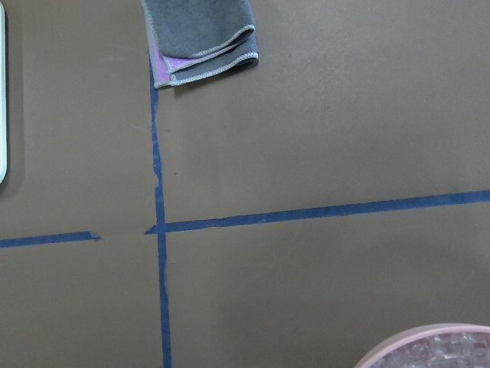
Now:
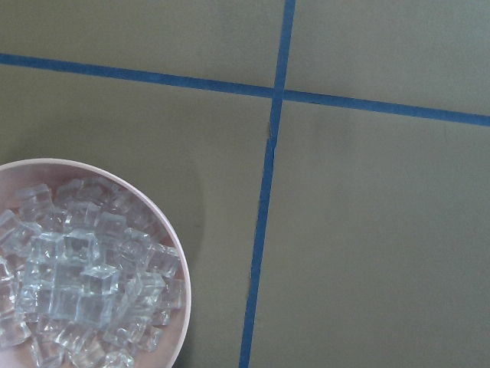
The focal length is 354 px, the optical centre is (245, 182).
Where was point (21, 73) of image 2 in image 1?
[308, 225]
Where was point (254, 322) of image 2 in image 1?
out of view
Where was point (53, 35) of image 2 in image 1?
[331, 182]
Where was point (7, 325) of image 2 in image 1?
out of view
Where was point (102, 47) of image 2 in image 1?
[383, 182]
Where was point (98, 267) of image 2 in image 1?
out of view
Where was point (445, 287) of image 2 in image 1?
out of view
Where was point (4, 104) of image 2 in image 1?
[298, 259]
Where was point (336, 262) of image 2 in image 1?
out of view
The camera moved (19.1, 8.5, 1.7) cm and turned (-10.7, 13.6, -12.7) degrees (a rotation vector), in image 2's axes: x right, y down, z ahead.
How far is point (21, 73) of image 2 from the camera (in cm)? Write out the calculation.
Same point in image 1: (308, 225)
Lens distortion: small
With the camera's turn undone = (308, 225) rotated by (10.7, -13.6, 12.7) degrees = (220, 162)
Parallax in x = 220 − 21 = 199 px
Pixels from centre = 220 − 245 = -25 px
Depth = (focal length × move right − pixels from centre × move ahead) ÷ parallax = (354 × 19.1 − (-25) × 1.7) ÷ 199 = (6761.4 − (-42.5)) ÷ 199 = 6803.9 ÷ 199 = 34.2 cm
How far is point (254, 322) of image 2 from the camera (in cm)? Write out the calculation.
Same point in image 1: out of view, so can't triangulate
Depth by eye ≈ 35.8 cm
